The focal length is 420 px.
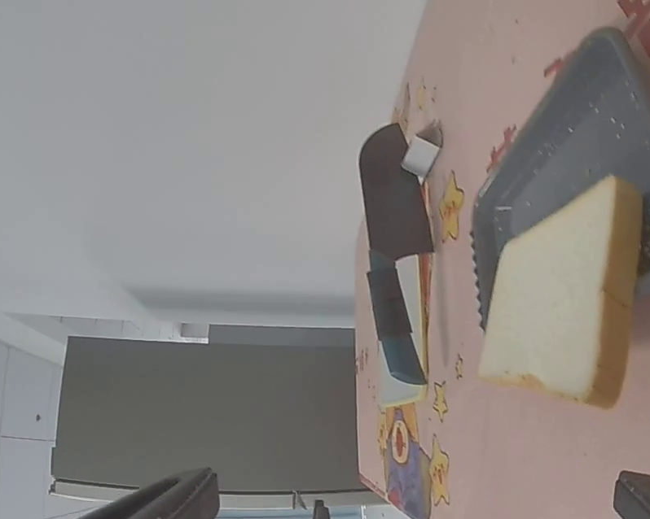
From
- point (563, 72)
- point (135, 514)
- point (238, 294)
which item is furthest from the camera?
point (238, 294)

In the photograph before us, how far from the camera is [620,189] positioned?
4.73 inches

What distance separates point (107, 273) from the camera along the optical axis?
1.378m

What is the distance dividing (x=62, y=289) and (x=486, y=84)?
1.704m

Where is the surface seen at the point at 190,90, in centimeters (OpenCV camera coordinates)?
(-22.2, -26.8, 65.8)

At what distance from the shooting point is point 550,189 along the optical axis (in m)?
0.190

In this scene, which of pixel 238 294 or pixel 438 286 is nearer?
pixel 438 286

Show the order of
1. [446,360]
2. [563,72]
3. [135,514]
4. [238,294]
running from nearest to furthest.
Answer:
[135,514] → [563,72] → [446,360] → [238,294]

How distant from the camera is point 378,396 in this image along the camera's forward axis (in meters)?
0.683

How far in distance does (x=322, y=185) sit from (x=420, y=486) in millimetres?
636

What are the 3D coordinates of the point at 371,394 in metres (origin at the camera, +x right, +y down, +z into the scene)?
(0.079, 0.245, 0.741)

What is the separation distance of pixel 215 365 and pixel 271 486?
41.0 cm

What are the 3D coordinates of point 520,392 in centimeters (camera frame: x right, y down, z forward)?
(10.7, 7.6, 21.3)

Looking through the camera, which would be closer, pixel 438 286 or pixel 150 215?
pixel 438 286

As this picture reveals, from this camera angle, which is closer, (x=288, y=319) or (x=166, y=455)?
(x=166, y=455)

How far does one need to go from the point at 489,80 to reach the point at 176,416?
1294 millimetres

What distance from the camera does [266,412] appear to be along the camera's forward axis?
1.284 metres

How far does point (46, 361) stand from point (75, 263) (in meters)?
2.253

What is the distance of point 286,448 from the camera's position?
123.8cm

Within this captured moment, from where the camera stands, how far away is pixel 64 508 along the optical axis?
2872 mm

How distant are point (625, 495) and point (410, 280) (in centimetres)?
35.7

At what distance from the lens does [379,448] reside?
0.659 m

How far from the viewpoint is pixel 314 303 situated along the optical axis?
1576mm
